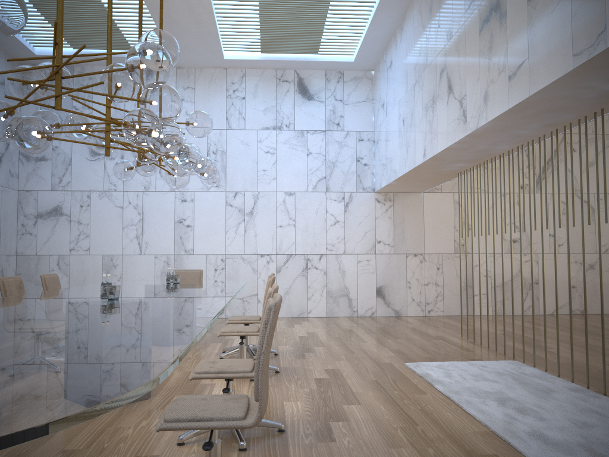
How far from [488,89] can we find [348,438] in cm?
355

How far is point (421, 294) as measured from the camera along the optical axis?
10.6m

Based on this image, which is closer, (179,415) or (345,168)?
(179,415)

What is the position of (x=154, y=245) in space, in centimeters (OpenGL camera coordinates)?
(-294, -33, -1034)

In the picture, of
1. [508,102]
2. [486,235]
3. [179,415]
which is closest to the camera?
[179,415]

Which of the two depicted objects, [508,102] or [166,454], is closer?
[166,454]

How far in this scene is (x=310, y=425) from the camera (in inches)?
147

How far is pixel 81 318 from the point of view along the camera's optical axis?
3105 mm

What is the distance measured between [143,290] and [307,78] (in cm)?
644

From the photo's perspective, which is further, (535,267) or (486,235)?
(535,267)

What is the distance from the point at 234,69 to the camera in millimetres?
10639

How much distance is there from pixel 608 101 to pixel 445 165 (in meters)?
3.13

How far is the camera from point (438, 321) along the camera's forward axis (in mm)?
9702

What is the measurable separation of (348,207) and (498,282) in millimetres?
3425

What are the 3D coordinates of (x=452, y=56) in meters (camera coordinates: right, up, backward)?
(1.73, 2.01, -6.18)

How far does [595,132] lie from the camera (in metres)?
4.61

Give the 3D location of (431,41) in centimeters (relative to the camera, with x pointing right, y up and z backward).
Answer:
(168, 247, -697)

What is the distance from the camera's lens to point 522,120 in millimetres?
5097

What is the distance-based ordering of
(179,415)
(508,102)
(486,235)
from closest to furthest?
(179,415) < (508,102) < (486,235)

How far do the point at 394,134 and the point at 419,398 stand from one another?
5.58 meters

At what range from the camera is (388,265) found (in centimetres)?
1062

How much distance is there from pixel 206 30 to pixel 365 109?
3.58 meters

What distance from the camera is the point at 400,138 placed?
861 centimetres
